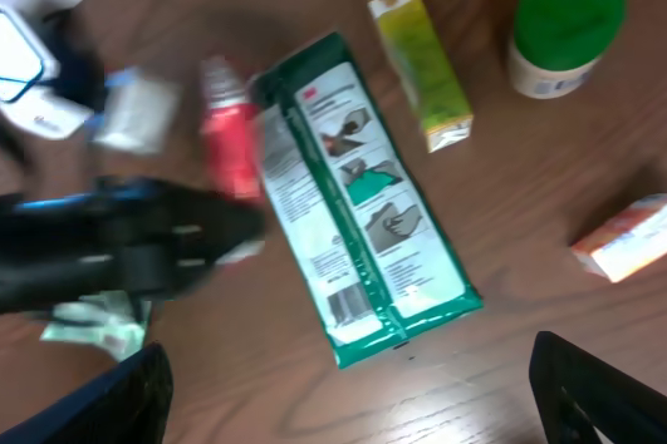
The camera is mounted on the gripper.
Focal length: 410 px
to point at the bottle near (564,29) how must the gripper move in left right and up down
Report lengths in meters. Positive means right and up. 0.146, 0.077
left or right of the gripper, the green pouch near (391,289)? right
Let me know the depth of the bottle near (564,29). Report lengths in meters. 0.268
how far do I still have to push forward to be even with the green pouch near (391,289)
Report lengths in meters. 0.232
